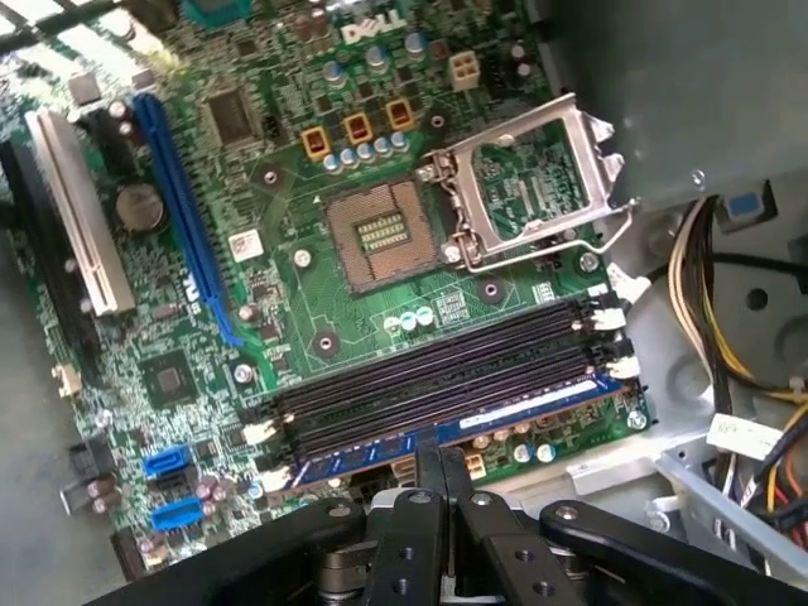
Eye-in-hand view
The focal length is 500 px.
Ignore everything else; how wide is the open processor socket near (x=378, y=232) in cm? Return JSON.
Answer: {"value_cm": 4.1}
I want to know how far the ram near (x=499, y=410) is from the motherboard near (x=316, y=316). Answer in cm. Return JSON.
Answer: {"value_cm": 8.7}
